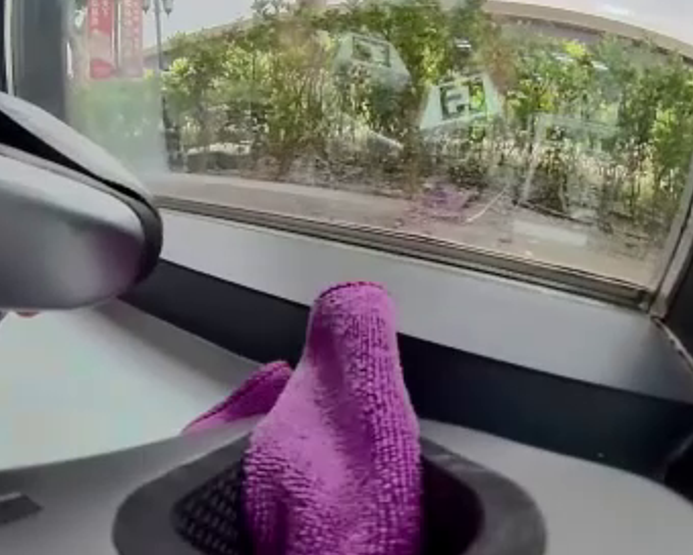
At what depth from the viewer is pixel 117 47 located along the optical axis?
0.235 meters

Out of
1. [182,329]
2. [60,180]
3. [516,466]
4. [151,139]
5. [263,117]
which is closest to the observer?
[60,180]

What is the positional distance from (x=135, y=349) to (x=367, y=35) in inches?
9.22

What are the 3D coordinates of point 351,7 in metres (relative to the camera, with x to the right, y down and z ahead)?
(0.004, -0.164, 0.149)

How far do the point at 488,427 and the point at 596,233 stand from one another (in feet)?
0.398

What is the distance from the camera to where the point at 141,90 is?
0.797 feet

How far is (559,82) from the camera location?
124mm

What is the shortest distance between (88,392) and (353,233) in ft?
0.587

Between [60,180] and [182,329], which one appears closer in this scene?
[60,180]

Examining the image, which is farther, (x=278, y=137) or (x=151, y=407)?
(x=278, y=137)

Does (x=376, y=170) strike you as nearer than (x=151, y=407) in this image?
No

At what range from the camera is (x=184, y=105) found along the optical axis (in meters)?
0.227

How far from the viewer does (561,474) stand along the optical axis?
0.106 m

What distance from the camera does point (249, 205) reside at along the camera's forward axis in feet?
0.749

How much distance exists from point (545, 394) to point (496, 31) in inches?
6.87

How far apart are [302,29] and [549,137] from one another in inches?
6.52

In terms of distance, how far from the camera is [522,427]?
109 millimetres

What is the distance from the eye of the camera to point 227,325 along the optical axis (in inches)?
6.11

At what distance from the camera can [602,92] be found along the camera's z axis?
0.116m

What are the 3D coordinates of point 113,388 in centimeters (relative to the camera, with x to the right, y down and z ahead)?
(-12.2, 6.0, 13.5)

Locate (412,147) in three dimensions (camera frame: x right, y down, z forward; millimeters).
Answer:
(40, -76, 172)

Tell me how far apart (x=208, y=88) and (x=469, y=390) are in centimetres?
27.2

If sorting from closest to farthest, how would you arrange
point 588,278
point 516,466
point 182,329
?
point 516,466, point 588,278, point 182,329
